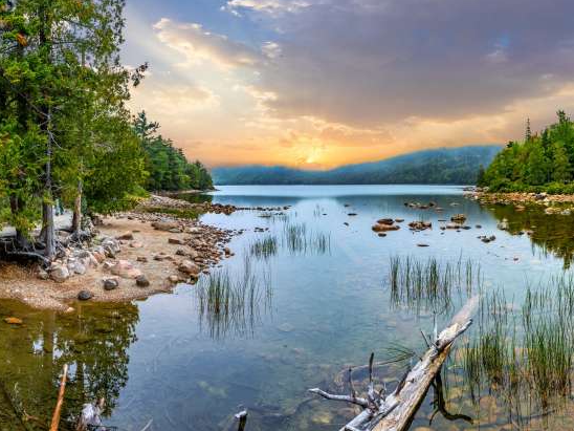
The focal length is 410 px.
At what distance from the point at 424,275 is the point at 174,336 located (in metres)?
8.94

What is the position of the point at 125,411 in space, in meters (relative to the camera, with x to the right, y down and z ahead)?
(-2.48, 3.02, 6.79)

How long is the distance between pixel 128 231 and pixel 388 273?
1580 cm

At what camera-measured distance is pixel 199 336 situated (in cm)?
1020

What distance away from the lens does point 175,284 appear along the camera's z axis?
1478cm

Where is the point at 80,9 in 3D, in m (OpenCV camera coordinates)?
(-6.53, -6.55, 13.24)

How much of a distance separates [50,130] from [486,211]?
45639mm

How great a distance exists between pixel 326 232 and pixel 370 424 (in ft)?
86.5

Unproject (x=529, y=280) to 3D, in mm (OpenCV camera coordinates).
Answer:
(8759, 2338, 14295)

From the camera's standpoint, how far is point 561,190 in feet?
211

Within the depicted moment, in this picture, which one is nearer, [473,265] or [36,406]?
[36,406]

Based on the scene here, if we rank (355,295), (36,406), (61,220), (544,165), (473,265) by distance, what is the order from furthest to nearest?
(544,165) > (61,220) > (473,265) > (355,295) > (36,406)

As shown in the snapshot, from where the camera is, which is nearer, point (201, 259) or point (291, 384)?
point (291, 384)

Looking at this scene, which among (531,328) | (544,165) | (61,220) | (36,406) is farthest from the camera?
(544,165)

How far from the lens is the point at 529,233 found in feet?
85.9

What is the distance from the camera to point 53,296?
12365 millimetres

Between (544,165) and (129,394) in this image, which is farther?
(544,165)

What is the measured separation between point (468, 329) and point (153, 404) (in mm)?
6978

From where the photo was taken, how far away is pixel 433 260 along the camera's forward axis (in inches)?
658

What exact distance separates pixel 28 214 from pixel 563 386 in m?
14.1

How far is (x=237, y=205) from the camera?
6992cm

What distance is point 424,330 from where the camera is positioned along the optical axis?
32.2 feet

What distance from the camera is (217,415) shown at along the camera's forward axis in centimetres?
668
